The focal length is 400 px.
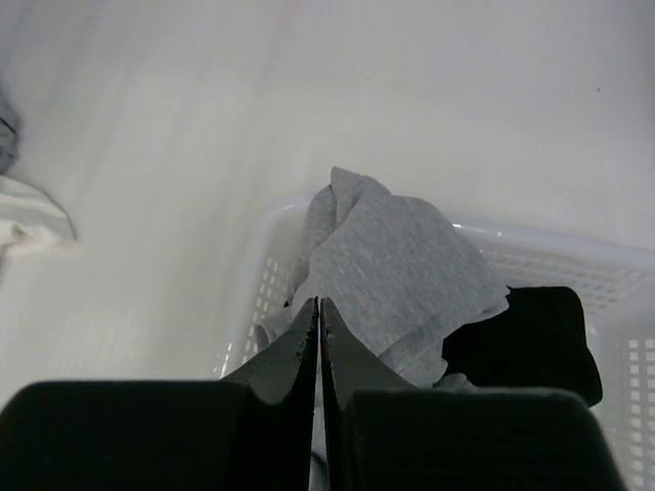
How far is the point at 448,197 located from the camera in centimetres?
41.2

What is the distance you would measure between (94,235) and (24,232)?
0.063 m

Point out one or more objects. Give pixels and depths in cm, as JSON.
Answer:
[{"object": "black cloth", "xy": [532, 338], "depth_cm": 28.4}, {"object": "grey cloth", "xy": [399, 276], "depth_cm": 22.1}]

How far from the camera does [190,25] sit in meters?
0.479

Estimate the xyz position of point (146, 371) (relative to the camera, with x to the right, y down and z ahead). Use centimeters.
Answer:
(-16.4, 11.2, 36.1)

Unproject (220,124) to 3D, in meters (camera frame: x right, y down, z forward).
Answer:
(-0.117, -0.136, 0.438)

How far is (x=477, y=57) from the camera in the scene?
0.465m

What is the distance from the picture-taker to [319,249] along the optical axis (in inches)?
9.27

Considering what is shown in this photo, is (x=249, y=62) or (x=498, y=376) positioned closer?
(x=498, y=376)

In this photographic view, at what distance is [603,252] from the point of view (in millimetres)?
286

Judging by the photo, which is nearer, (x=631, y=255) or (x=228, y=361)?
(x=228, y=361)

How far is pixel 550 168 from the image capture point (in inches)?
16.63

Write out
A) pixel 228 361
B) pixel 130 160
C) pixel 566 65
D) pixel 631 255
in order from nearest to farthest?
1. pixel 228 361
2. pixel 631 255
3. pixel 130 160
4. pixel 566 65

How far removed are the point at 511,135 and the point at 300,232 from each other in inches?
10.95

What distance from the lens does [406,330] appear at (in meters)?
0.213

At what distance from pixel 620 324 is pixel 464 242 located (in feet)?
0.693

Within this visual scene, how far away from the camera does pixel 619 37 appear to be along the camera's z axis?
0.474m

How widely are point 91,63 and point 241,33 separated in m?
0.177
